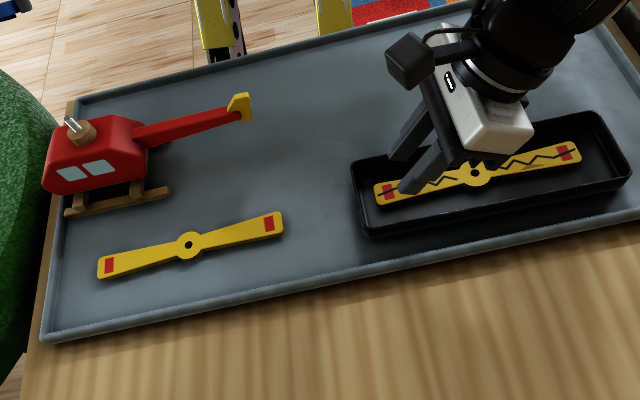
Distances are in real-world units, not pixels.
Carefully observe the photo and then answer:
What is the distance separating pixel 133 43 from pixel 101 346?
1.659m

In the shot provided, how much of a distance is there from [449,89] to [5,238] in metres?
0.511

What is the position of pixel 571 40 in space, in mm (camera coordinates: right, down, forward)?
(162, -103, 303)

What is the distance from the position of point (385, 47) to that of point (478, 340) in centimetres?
37.7

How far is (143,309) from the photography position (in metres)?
0.487

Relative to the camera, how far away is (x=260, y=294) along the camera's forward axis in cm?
46.3

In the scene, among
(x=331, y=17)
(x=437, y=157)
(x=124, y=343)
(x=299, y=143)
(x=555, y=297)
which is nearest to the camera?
(x=437, y=157)

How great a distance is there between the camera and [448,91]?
0.358 metres

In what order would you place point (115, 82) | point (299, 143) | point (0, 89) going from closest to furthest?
point (299, 143), point (0, 89), point (115, 82)

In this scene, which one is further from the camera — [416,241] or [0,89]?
[0,89]

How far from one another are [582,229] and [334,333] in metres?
0.256

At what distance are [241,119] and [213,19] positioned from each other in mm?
503

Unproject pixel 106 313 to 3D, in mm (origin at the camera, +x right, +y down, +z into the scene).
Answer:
(-224, 119, 492)

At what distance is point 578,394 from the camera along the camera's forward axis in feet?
1.275

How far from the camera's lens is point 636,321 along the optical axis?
408 millimetres

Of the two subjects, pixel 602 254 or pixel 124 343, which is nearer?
pixel 602 254

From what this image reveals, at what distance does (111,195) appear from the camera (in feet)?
1.863

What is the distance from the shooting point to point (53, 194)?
59.6 cm

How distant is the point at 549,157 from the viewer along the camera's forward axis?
1.561 ft

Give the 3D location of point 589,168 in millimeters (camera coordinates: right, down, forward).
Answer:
(271, -32, 472)

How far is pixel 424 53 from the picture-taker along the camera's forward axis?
0.957ft

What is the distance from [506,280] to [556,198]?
9.4 centimetres

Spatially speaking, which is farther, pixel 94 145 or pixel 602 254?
pixel 94 145
